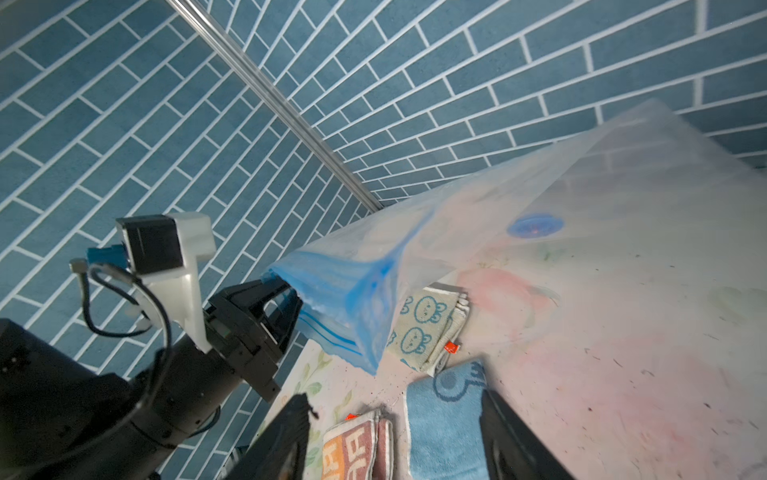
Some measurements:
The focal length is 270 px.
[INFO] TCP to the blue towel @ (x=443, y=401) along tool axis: 19 cm
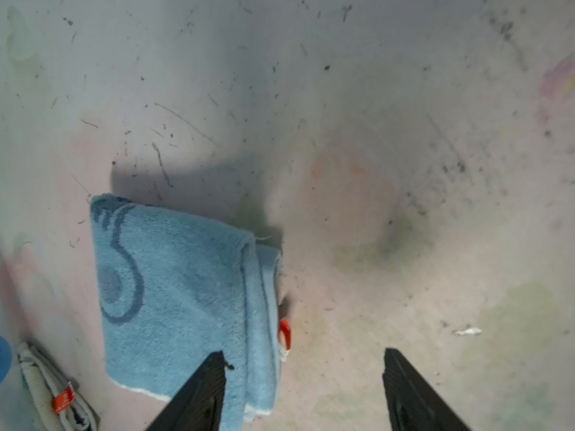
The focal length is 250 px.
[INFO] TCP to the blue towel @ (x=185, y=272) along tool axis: 5 cm
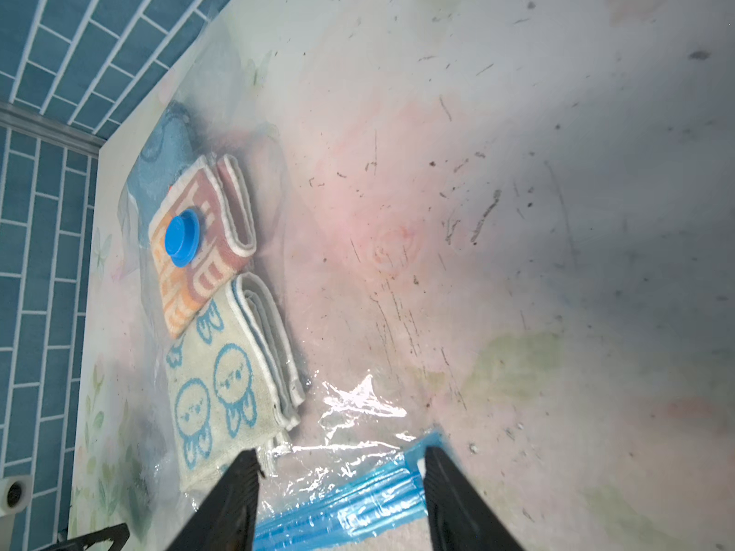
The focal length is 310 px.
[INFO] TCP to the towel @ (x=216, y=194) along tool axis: 23 cm
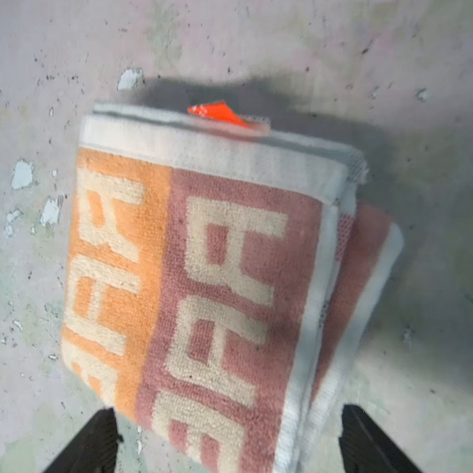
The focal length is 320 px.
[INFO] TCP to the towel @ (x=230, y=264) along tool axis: 5 cm
